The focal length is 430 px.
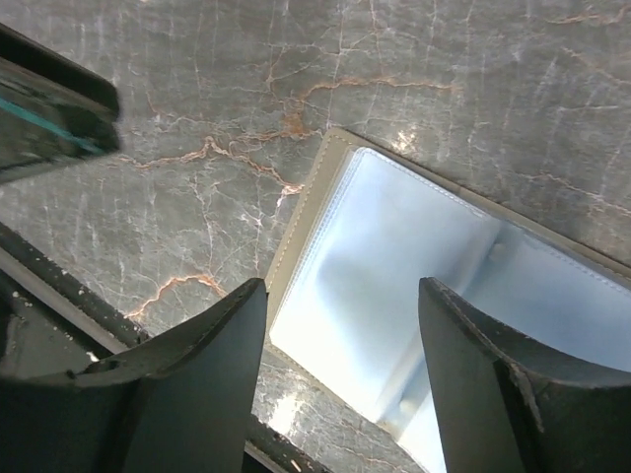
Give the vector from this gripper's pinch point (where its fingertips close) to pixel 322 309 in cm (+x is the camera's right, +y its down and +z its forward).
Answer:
(-0.6, 1.3, 2.8)

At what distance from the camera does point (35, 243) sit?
0.896ft

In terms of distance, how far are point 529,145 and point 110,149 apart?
13.4 centimetres

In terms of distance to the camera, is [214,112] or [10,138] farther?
[214,112]

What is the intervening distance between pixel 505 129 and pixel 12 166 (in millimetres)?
151

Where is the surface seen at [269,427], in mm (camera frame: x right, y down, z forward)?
(-22, 93, 209)

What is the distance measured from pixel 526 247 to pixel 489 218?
0.054 ft

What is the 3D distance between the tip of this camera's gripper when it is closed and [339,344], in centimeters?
3.9

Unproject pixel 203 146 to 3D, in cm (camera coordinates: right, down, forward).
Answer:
(-5.3, -4.3, 20.7)

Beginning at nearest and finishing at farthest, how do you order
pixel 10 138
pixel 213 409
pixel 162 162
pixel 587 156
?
pixel 213 409 → pixel 10 138 → pixel 587 156 → pixel 162 162

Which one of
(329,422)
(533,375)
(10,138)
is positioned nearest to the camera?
(533,375)

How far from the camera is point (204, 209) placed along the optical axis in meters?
0.211

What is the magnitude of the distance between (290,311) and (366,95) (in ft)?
0.314

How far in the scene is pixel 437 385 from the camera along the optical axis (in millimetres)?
116

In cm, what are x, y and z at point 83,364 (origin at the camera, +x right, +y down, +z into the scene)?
(-13.8, 7.7, 26.3)

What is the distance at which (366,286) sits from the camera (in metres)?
0.167

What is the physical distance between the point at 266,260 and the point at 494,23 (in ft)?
0.434

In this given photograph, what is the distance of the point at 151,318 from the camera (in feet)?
0.773

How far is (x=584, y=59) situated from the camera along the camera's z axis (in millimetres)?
134

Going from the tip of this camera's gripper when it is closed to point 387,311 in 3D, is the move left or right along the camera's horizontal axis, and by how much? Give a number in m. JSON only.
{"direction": "right", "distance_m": 0.019}

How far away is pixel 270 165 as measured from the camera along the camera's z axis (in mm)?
192

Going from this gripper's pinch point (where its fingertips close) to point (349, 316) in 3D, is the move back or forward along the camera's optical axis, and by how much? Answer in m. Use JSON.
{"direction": "forward", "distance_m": 0.023}

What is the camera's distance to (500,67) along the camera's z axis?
146 mm

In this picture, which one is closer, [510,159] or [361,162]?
[510,159]

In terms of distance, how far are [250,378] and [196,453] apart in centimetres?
4.2

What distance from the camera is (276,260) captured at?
0.195 meters
